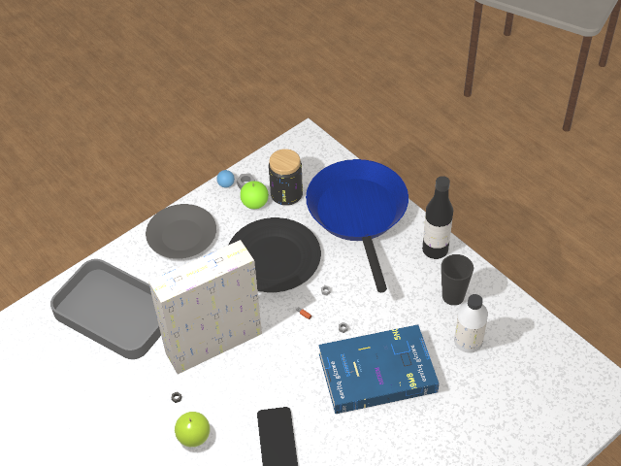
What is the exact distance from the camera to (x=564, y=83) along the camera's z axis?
3.887 metres

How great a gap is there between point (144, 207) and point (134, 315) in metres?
1.277

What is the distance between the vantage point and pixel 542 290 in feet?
10.827

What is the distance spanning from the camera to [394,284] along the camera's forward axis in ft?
7.734

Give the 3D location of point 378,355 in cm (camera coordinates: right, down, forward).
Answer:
(14.2, 25.5, 219.9)

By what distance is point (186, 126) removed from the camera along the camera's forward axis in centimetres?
379.1

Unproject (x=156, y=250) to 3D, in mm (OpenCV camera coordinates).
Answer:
(-351, 41, 2409)

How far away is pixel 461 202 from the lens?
139.24 inches

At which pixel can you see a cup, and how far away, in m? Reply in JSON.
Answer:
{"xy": [455, 278], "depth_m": 2.321}

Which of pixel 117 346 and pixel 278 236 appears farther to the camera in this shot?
pixel 278 236

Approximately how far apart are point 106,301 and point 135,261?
12.4 cm

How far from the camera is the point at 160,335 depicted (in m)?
2.283

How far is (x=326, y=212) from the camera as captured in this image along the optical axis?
8.171 feet

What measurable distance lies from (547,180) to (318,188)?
1334 millimetres

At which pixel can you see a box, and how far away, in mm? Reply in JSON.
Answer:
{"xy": [207, 306], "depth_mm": 2105}

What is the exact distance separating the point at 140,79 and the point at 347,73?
77.8cm

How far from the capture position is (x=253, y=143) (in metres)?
3.732

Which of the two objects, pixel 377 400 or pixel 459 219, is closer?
pixel 377 400

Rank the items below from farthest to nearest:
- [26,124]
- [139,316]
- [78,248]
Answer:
[26,124]
[78,248]
[139,316]
